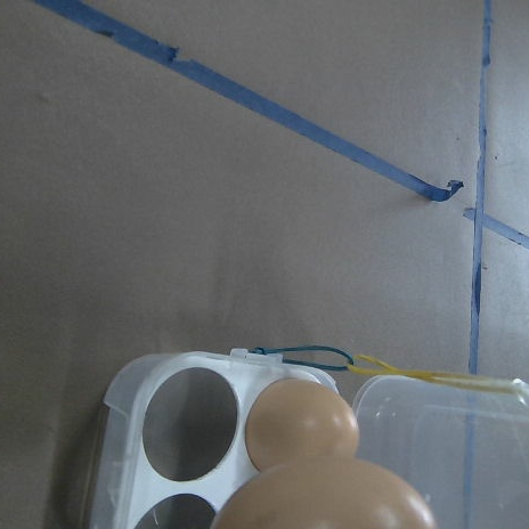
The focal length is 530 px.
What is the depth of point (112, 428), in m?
0.206
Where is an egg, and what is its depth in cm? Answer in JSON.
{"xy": [298, 418], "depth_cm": 21.6}
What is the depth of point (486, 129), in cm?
43.0
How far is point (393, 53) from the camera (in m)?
0.357
